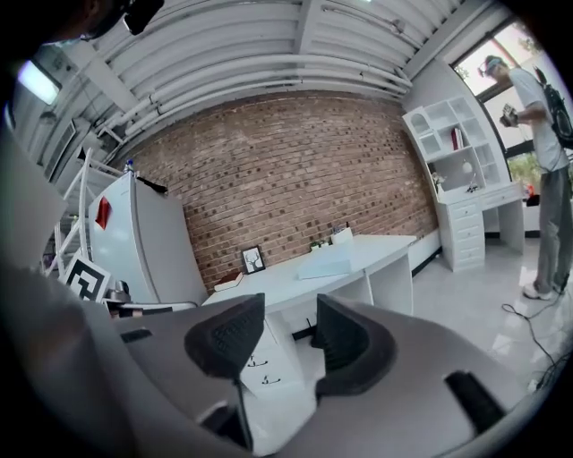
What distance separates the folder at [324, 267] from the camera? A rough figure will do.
That's 22in.
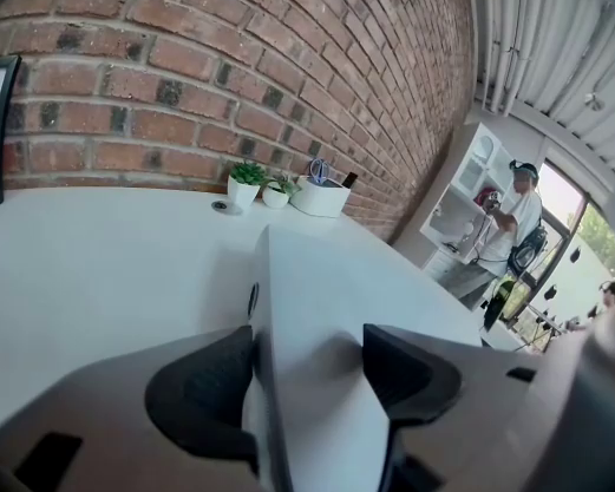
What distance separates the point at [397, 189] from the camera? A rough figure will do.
That's 45in.
